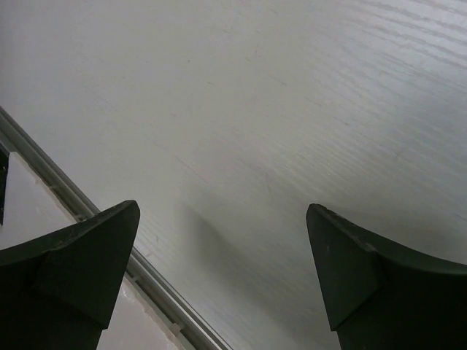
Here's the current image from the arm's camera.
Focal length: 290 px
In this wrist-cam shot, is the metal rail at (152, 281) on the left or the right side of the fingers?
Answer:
left
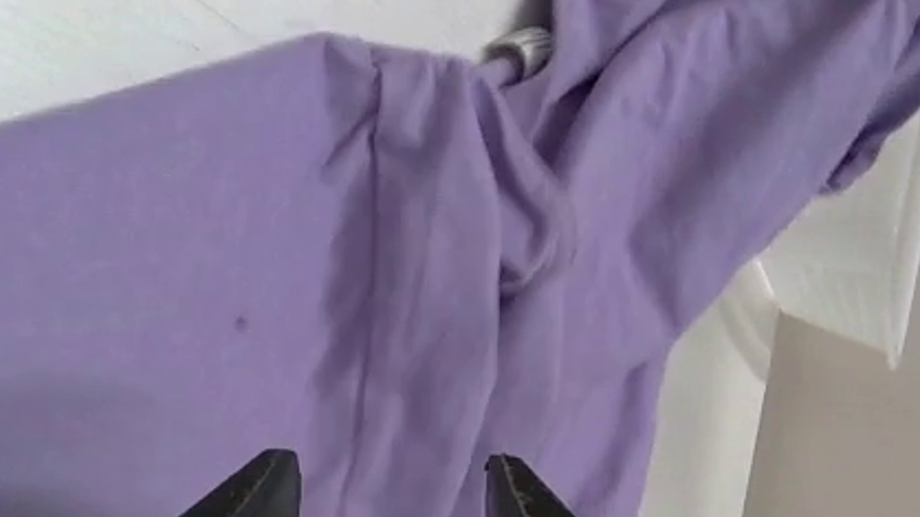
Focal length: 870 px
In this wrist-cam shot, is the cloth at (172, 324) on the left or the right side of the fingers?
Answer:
left
